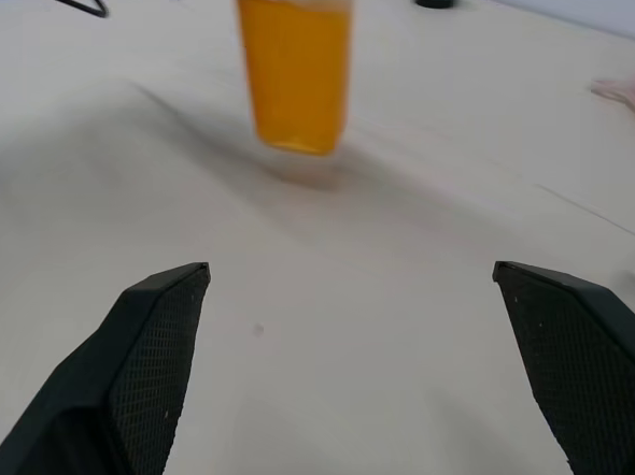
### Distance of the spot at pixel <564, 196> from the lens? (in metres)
Close to 0.295 metres.

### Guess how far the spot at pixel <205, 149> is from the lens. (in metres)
Roughly 0.311 metres from the viewpoint.

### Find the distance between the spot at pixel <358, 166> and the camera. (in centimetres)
The spot at pixel <358, 166> sits about 30.4 centimetres away.

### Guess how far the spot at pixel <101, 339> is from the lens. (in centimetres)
I'd estimate 6.4 centimetres.

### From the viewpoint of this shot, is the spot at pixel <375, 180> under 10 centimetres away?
no

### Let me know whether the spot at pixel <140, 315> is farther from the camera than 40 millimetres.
yes

